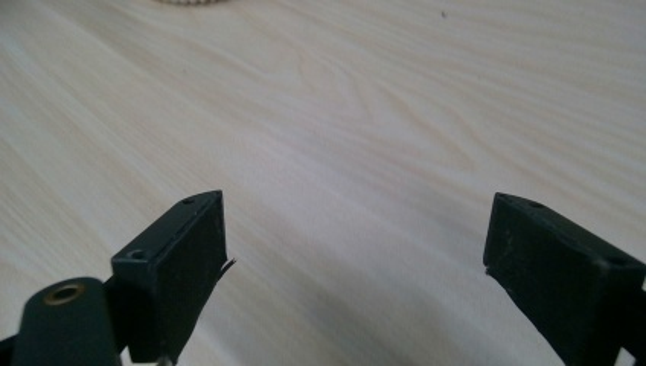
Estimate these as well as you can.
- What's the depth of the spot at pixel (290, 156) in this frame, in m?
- Approx. 0.168 metres.
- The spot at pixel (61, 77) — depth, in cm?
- Approx. 20.9 centimetres.
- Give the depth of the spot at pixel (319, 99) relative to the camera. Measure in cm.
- Approx. 18.7 centimetres.
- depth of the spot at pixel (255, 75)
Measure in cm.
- Approx. 20.0 centimetres.
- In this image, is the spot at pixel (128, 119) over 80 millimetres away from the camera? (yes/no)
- Yes.
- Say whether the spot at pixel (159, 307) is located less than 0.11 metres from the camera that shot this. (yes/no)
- Yes.
